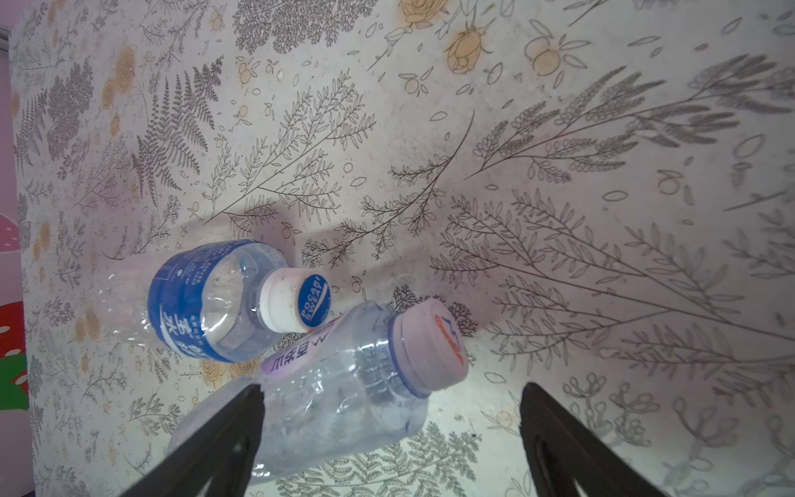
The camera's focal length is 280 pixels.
Sideways bump of the white cap at (296, 290) with the gripper: trailing edge is right or left, camera view? Answer in JSON.
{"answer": "right"}

With x increasing rightward, is the step dx from the blue-labelled bottle at (213, 301) to the image centre positive? Answer in JSON.
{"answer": "yes"}

From the middle of the image, which direction, left or right, should a sideways sweep go so that it reaches the border having never met the blue-labelled bottle at (213, 301)? Answer in JSON.
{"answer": "right"}

